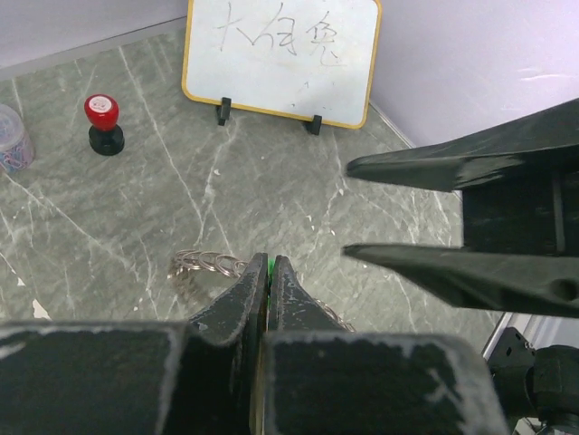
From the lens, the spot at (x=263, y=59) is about 52.8 centimeters away.
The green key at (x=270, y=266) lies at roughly 12.7 centimeters from the camera.
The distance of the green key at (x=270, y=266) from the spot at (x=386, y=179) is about 7.4 centimeters.
